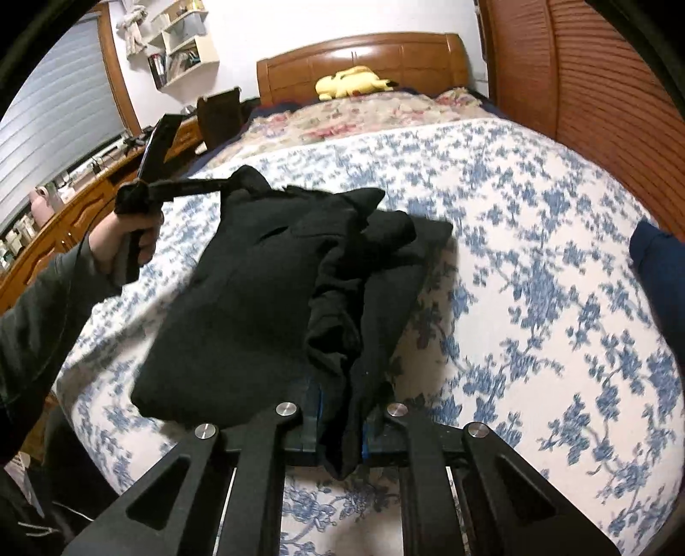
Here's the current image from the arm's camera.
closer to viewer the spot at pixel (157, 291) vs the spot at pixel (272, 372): the spot at pixel (272, 372)
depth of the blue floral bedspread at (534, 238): 25.0 cm
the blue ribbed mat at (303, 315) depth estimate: not in frame
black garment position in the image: (257, 291)
